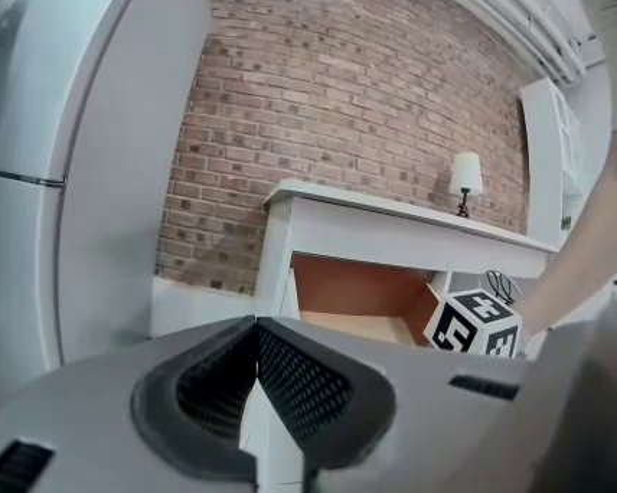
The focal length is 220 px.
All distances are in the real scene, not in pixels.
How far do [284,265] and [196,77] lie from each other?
2.898ft

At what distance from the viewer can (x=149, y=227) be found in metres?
0.560

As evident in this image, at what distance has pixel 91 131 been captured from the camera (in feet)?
0.701

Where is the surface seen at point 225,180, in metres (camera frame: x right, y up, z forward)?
(-0.309, 0.249, 0.755)

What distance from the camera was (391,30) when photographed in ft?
2.757

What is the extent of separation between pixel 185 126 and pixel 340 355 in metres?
0.918

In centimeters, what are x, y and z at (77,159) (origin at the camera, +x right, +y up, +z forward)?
(-36.1, 13.0, 20.1)

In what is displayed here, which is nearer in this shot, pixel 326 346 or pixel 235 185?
pixel 326 346

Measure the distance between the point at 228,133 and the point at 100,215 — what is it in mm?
586

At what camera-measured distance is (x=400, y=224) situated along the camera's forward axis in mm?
347

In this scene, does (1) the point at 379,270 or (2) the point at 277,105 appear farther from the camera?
(2) the point at 277,105

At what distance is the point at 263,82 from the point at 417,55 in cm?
88.8

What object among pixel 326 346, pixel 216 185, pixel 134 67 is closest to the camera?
pixel 326 346

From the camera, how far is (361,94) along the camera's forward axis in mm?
847

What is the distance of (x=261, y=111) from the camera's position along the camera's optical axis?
2.446 ft

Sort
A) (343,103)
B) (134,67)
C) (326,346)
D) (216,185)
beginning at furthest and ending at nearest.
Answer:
(343,103) → (216,185) → (134,67) → (326,346)

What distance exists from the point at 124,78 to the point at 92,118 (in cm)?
12.5

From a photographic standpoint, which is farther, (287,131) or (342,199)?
(287,131)

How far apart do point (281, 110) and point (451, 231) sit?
2.419 ft

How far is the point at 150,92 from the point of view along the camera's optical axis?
356 mm

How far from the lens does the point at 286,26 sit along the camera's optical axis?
699 millimetres

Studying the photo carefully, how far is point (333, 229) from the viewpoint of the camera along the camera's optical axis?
1.068 feet

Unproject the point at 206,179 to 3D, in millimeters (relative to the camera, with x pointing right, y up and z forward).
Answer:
(-380, 253, 733)
